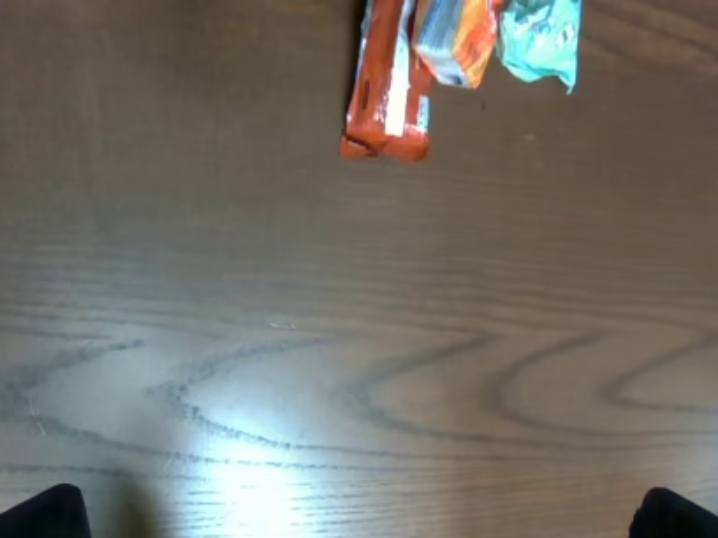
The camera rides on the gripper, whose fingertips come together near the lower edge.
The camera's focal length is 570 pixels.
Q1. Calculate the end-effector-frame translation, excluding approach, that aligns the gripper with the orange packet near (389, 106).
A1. Right: 0.7 inches; up: 1.6 inches

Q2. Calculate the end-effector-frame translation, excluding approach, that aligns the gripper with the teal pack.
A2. Right: 3.8 inches; up: 2.8 inches

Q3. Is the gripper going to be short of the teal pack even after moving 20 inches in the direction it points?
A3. No

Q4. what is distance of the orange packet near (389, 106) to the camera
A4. Approx. 12.1 inches

